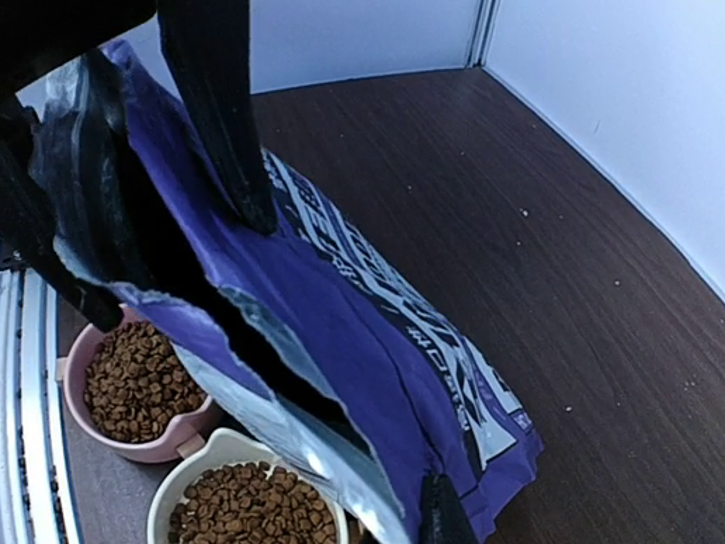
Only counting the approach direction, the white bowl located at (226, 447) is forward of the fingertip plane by 13.6 centimetres.
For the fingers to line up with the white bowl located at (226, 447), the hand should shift 12.3 centimetres to the left.
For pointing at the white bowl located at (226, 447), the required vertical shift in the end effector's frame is down.
